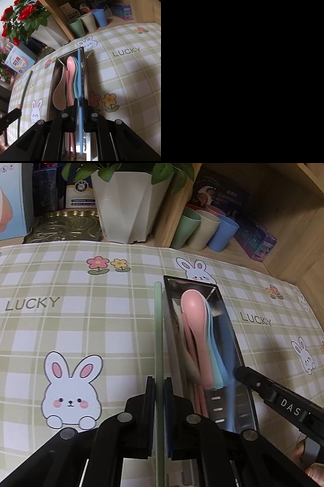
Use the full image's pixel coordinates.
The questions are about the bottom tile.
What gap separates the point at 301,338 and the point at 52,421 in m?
0.531

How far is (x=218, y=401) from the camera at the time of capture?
0.227 m

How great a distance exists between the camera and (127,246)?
0.368 metres

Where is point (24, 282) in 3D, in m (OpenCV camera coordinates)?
(-0.231, -0.074, 0.245)

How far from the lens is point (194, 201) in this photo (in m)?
0.490

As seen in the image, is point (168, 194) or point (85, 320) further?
point (168, 194)

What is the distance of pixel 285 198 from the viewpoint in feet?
1.426

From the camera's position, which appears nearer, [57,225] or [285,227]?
[57,225]

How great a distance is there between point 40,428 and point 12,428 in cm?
3.8

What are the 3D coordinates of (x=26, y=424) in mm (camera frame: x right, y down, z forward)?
(-150, 108, 143)

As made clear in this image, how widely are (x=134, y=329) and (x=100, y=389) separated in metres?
0.095

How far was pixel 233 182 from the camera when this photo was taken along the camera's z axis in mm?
509

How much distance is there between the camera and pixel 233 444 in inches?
2.52

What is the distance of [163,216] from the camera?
0.374 metres

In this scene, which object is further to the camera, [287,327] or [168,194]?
[287,327]

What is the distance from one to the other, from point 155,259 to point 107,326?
7.56 inches

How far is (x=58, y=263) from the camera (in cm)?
28.9
